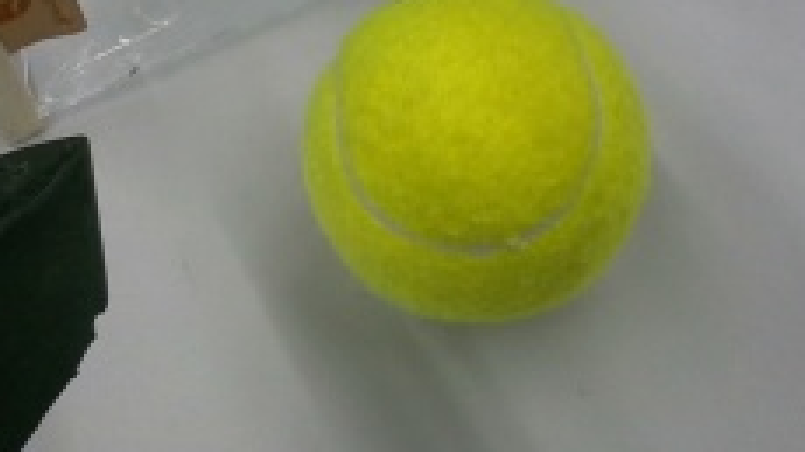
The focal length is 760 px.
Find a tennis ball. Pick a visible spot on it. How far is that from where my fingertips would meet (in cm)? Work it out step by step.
Where the fingertips would meet: at (464, 176), depth: about 11.2 cm
Tennis ball: at (474, 138), depth: about 11.9 cm
Forward = object depth - fingertip depth = 11.9 - 11.2 = 0.7 cm
Right of the fingertips: about 0.2 cm
Down from the fingertips: about -0.5 cm
Total distance = sqrt(forward^2 + right^2 + down^2) = sqrt(0.7^2 + 0.2^2 + (-0.5)^2) = 0.9 cm
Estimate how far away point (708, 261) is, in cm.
17.5
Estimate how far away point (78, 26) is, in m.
0.172
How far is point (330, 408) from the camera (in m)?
0.160
